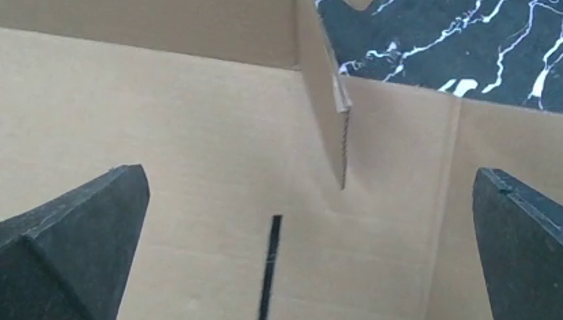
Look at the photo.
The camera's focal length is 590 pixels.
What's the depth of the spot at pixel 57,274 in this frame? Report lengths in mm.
107mm

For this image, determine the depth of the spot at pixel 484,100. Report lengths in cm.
30.5cm

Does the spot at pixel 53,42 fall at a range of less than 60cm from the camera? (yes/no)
yes

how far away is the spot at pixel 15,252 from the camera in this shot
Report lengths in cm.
9.6cm

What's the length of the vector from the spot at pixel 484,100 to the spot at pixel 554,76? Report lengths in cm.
4.1cm

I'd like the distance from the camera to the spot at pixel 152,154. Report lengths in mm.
294mm

